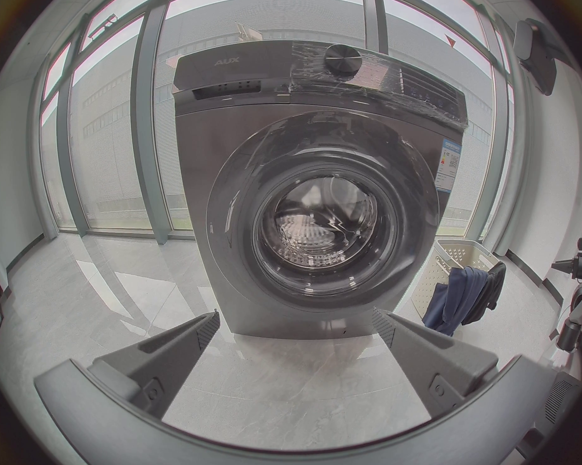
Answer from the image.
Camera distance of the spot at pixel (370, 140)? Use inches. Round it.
8 inches
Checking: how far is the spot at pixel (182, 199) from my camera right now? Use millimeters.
1076 millimeters
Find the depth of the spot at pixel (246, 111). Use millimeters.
221 millimeters
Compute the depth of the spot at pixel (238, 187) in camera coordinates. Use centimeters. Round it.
26 centimeters
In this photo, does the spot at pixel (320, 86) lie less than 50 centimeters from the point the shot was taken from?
Yep
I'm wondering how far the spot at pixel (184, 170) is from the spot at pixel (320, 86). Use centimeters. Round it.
29 centimeters
